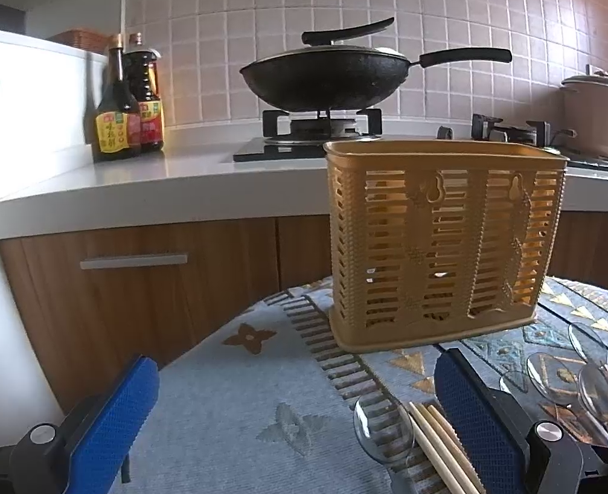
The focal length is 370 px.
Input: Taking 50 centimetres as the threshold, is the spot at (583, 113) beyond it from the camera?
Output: yes
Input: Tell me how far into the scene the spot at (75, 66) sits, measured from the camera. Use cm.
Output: Estimated at 58.8 centimetres.
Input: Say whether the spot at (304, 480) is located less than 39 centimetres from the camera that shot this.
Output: yes
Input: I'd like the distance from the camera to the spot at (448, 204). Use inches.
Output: Maybe 9.2 inches.
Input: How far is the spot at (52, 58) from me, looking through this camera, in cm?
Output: Around 50.2 centimetres.
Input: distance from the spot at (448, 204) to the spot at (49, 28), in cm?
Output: Just about 113.1 centimetres.
